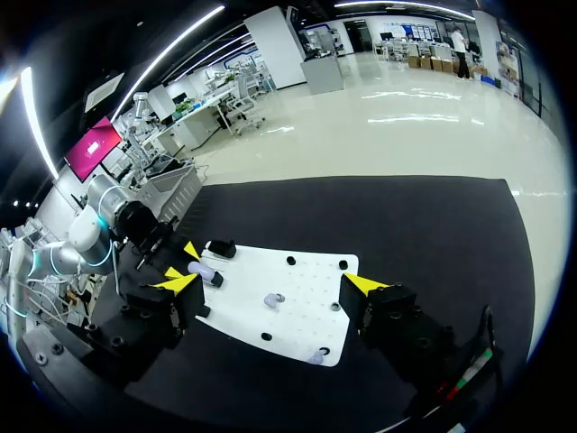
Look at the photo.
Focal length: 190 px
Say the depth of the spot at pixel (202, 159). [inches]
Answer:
114.8 inches
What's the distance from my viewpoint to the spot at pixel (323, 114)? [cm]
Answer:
239.6 centimetres
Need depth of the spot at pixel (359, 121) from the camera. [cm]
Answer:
192.7 centimetres
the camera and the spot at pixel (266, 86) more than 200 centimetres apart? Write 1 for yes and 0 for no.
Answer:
1
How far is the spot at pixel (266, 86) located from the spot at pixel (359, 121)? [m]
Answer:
3.530 metres
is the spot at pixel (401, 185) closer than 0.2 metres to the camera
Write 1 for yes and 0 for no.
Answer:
0
